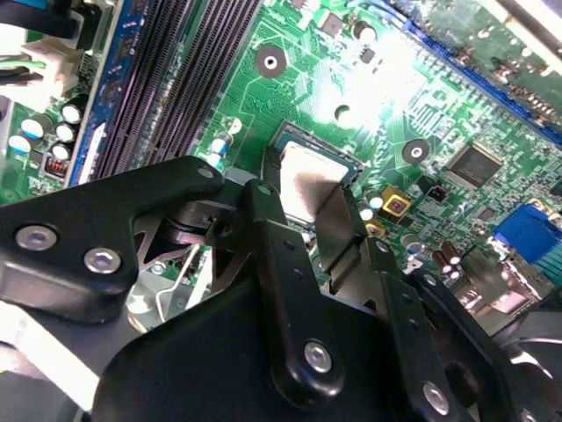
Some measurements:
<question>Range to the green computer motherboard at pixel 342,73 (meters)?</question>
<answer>approx. 0.136 m</answer>
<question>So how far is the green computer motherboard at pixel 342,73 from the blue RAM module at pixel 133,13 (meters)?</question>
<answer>approx. 0.076 m</answer>
